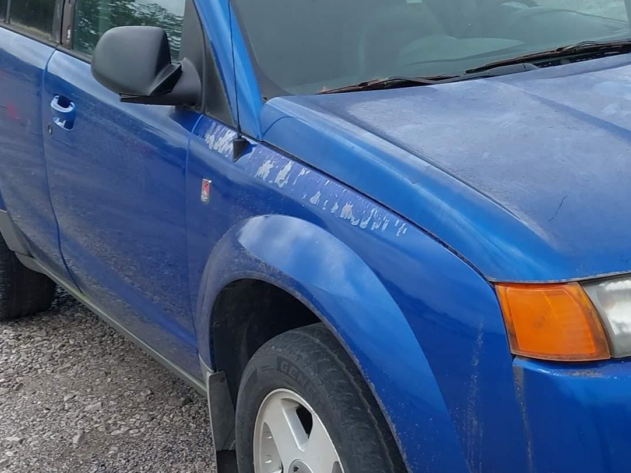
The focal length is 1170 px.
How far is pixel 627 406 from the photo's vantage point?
2.03 metres

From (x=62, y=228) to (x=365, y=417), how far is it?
6.21 feet

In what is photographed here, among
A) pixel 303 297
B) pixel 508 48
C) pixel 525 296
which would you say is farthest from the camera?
pixel 508 48

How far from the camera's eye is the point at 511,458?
215cm

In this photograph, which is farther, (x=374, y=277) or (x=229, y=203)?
(x=229, y=203)

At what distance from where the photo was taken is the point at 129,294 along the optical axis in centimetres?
366

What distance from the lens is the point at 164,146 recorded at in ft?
10.6

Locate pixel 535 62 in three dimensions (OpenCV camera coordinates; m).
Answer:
(0.60, -0.48, 3.15)

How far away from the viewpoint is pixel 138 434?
4.07m

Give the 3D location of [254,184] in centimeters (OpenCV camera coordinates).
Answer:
(-14, -12, 281)

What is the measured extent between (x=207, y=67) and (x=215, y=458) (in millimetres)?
1136

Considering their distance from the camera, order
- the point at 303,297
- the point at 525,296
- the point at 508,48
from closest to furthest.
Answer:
the point at 525,296, the point at 303,297, the point at 508,48

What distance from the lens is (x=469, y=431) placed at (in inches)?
86.5

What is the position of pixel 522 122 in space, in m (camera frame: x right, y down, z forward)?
(0.48, -0.26, 2.65)

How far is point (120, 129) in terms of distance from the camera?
347 centimetres

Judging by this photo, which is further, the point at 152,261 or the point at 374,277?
the point at 152,261

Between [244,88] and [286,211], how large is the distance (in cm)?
44

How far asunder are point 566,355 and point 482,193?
15.4 inches

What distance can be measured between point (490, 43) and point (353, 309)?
1.18 meters

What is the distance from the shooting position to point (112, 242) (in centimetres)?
365

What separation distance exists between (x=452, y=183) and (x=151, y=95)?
1028mm

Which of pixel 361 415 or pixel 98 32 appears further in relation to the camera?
pixel 98 32

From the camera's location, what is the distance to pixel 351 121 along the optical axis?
107 inches
